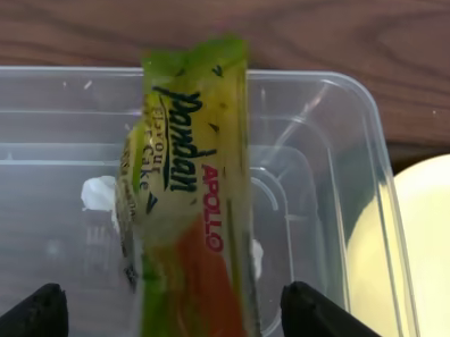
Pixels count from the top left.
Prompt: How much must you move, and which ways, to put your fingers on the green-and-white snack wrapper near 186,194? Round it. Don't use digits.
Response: right by one centimetre; up by one centimetre; forward by four centimetres

